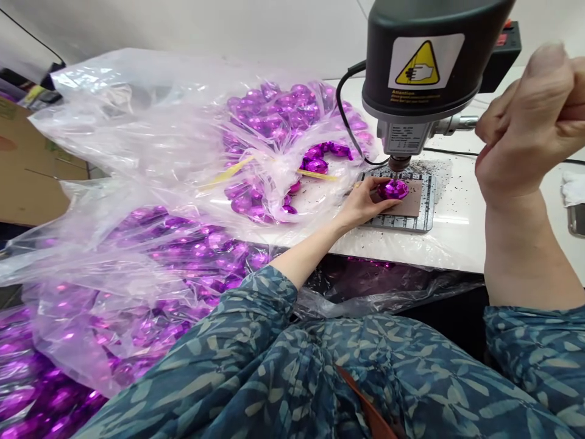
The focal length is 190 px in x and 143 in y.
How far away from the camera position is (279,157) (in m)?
0.44

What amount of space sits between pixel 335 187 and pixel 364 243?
6.74 inches

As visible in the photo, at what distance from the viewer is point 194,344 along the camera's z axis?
0.721ft

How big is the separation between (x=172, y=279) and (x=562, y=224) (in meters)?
0.72

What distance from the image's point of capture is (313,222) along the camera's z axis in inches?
15.99

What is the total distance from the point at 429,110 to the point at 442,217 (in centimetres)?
31.5

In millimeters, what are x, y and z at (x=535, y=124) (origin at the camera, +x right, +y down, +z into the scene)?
(137, -72, 82)

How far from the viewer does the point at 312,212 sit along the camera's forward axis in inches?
15.90

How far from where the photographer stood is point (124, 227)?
51.6 centimetres

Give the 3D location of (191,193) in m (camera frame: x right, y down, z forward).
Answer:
(-0.178, -0.064, 0.409)

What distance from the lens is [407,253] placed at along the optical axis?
337 millimetres

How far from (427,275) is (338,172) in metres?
0.41

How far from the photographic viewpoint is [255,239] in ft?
1.58

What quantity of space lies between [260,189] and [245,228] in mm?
129

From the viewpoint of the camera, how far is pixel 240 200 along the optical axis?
1.568 feet

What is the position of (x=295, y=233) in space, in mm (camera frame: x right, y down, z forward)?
(9, 41, 431)

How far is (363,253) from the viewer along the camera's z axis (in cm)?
37.2
